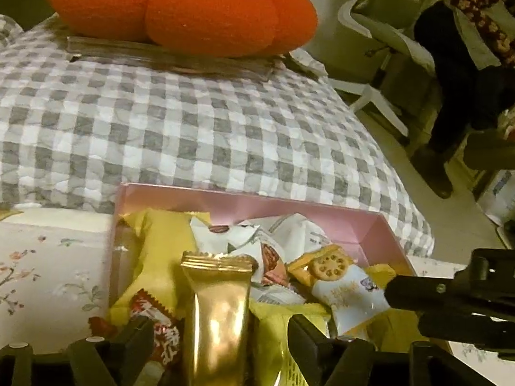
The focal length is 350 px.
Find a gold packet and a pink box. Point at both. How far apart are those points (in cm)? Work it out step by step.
Gold packet: pixel (219, 281), depth ≈ 18.6 cm
Pink box: pixel (364, 234), depth ≈ 33.5 cm
Difference across the image ≈ 14.6 cm
Depth difference = 33.5 - 18.6 = 14.9 cm
Distance = √(difference across the image² + depth difference²) = √(14.6² + 14.9²) = 20.9 cm
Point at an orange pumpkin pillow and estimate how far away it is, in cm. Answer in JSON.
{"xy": [190, 4], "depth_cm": 28.2}
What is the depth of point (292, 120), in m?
0.35
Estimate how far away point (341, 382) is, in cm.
7.6
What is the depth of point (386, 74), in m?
1.52
